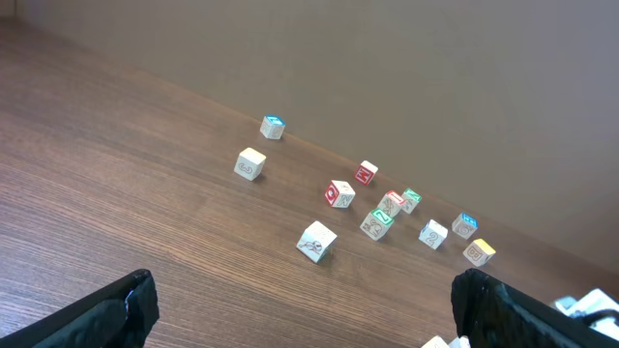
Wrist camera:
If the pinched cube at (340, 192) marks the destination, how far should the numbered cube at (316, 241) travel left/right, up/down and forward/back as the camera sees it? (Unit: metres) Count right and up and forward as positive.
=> (0.037, 0.047, 0.106)
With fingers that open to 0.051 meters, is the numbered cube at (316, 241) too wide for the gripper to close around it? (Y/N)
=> N
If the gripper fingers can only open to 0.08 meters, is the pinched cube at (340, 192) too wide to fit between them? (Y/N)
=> N
